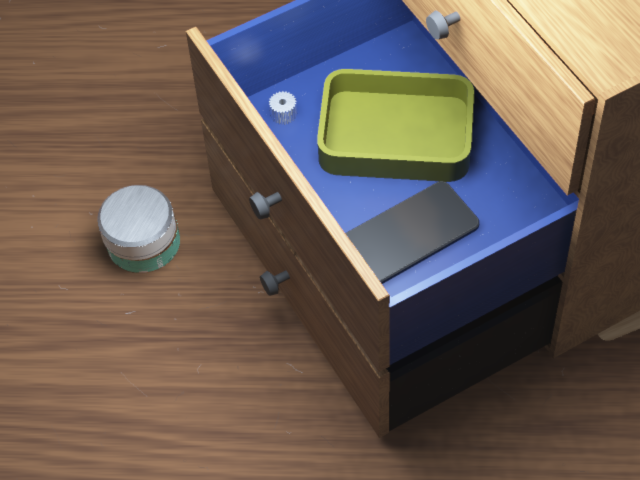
Can you tell how far the can at (136, 222) is from the camera?
A) 4.15 meters B) 1.61 meters C) 2.58 meters
Answer:
B
please estimate depth for the phone at (413, 230)
A) 1.01 meters B) 2.16 meters C) 3.15 meters D) 1.47 meters
Answer:
D
How far is the tray at (396, 125) from me, looking through this camera?
A) 5.60 meters B) 2.95 meters C) 1.56 meters D) 0.82 meters
Answer:
C
At what distance from the camera does pixel (170, 176) appear?
A) 0.84 meters B) 1.73 meters
Answer:
B
From the camera, how far is pixel (568, 258)?
A) 1.42 meters B) 2.48 meters
Answer:
A
How far from the camera would you say the gear at (283, 108) is?
A) 1.55 meters B) 0.36 meters C) 0.17 meters D) 0.74 meters
Answer:
A
Can you measure pixel (170, 176) to the gear at (283, 108)?
A) 0.74 meters B) 0.42 meters C) 0.23 meters D) 0.13 meters
Answer:
C
Less than 3 meters from the camera: is that where pixel (300, 321) is?
A) No B) Yes
Answer:
B
